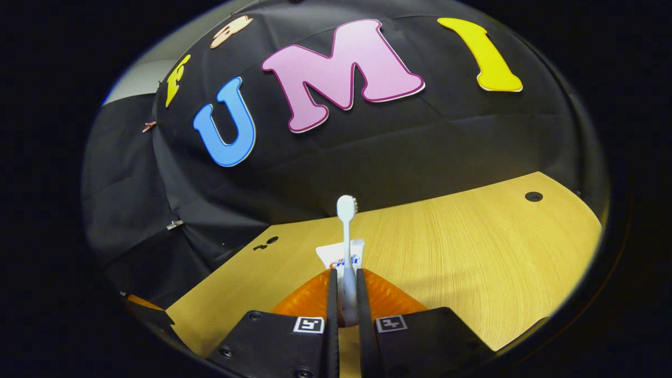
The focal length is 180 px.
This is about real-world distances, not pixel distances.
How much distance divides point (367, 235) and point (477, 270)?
0.910 ft

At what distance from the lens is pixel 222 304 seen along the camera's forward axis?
28.2 cm

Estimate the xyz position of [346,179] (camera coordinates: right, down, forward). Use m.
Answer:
(0.029, -0.032, 0.497)

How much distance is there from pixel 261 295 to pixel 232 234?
59.0cm

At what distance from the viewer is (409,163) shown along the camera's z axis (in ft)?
1.375

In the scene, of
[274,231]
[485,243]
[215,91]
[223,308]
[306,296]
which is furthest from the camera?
[274,231]

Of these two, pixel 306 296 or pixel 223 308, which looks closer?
pixel 306 296

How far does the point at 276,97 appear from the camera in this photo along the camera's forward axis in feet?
1.320

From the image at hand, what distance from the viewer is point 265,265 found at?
438 millimetres

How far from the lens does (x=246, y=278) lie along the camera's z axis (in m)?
0.389

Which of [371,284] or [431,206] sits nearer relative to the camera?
[371,284]

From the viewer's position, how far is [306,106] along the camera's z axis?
0.400 metres

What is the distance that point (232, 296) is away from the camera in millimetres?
312

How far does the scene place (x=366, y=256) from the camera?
0.336 meters

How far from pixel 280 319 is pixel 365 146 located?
424 mm

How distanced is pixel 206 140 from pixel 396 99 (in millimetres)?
668

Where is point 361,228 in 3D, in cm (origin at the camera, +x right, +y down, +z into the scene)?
(6.8, 12.0, 46.0)

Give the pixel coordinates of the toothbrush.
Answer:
[346,232]
